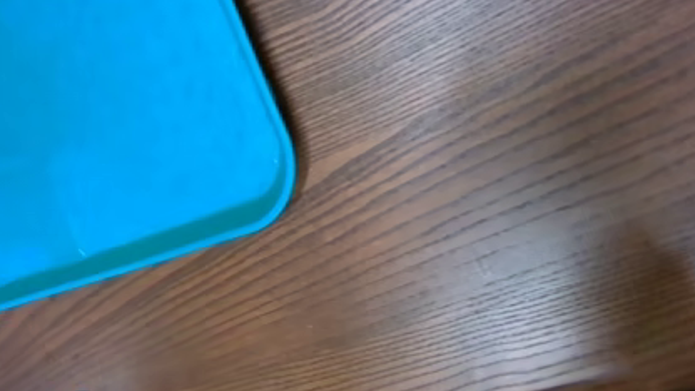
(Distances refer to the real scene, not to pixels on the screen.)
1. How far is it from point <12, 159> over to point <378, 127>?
~25.5 cm
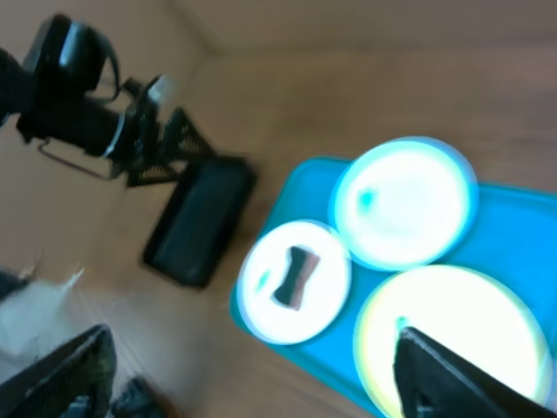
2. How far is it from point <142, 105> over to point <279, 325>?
~36.0 cm
